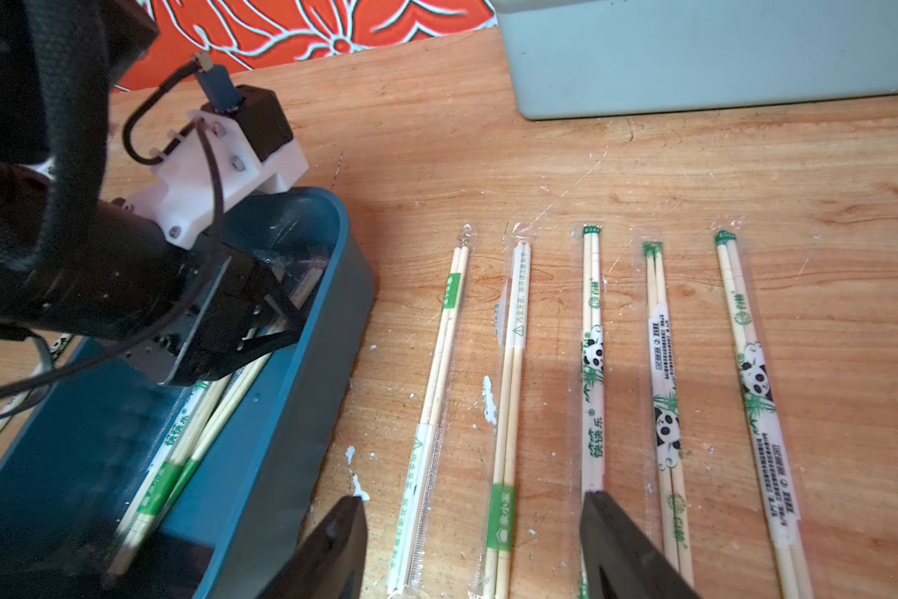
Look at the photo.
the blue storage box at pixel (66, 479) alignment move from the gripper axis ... 24.5 cm to the left; 9.2 cm down
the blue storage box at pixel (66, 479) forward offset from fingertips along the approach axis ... 8.3 cm
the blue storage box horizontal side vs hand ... left
